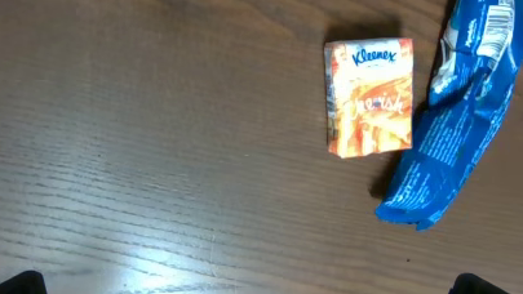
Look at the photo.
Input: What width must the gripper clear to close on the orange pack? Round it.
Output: 5 centimetres
